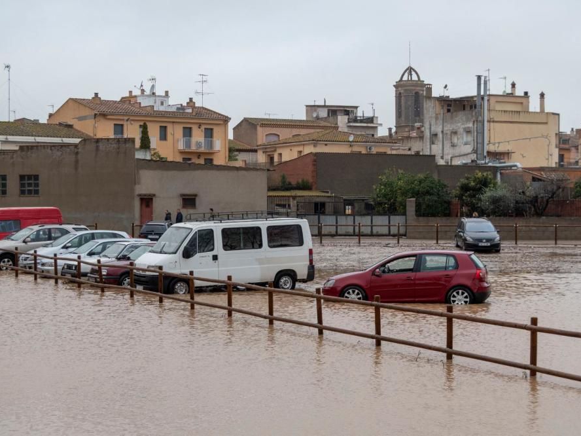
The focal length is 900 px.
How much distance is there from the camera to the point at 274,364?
1358 cm

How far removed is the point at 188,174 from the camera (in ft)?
158

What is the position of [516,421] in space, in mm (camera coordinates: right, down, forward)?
(2588, 2334, 10322)

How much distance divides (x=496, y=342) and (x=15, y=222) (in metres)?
22.7

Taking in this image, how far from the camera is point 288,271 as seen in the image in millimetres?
22875

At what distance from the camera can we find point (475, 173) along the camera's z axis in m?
53.1

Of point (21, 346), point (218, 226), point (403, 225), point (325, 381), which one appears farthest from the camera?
point (403, 225)

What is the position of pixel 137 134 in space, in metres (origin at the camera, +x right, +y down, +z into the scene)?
(-11.99, -6.52, 70.24)

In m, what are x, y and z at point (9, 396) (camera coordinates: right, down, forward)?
(-3.62, 2.30, 11.58)

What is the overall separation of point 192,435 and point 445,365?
4988 millimetres

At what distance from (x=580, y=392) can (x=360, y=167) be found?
5370 cm

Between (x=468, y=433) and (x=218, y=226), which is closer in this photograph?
(x=468, y=433)

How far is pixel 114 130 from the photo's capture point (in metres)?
69.5

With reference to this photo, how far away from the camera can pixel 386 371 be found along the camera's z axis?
1302 cm

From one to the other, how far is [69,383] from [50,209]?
22739 millimetres

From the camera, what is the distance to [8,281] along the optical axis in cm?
2551

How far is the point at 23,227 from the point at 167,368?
2149 centimetres

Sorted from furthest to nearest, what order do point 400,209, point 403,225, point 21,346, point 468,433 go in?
1. point 400,209
2. point 403,225
3. point 21,346
4. point 468,433

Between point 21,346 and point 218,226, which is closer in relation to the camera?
point 21,346

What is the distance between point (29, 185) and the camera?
47193 mm

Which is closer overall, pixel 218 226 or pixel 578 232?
pixel 218 226

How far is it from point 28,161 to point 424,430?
40409mm

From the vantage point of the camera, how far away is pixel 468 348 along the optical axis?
1490cm
